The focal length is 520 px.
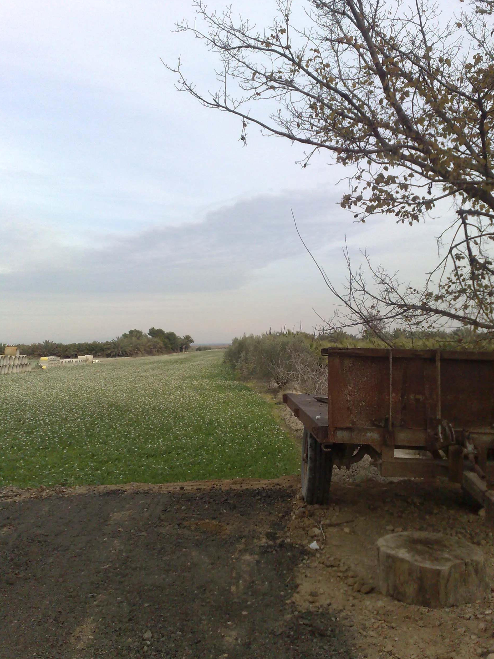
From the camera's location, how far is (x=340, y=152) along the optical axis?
7.56m

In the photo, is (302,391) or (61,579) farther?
(302,391)

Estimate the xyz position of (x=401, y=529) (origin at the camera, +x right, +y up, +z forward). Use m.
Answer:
(1.73, -2.24, 5.85)

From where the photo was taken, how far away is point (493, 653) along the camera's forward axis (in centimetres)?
341

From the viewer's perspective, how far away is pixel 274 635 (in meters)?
3.84

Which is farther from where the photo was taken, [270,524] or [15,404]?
[15,404]

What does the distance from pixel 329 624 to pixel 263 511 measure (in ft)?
9.19

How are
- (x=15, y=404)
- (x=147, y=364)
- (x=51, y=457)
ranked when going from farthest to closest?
(x=147, y=364) > (x=15, y=404) > (x=51, y=457)

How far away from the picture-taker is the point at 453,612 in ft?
13.1

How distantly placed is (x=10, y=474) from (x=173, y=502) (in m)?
3.42

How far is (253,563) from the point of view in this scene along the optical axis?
16.9 feet

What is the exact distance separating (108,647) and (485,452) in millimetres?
3633

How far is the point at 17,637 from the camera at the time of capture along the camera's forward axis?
385 cm

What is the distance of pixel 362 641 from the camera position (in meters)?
3.76

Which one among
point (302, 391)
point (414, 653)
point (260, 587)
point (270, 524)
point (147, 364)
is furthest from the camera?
point (147, 364)

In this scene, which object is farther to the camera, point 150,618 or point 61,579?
point 61,579

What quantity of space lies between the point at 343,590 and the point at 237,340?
3532 centimetres

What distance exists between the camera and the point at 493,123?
7667mm

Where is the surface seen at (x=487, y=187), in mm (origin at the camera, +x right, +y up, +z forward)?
(3035, 1783, 6576)

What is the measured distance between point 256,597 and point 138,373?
99.9ft

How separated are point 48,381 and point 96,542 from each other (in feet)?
73.8

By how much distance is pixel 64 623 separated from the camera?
4.04 m

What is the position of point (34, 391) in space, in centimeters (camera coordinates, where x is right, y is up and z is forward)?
(-864, -251, 2129)
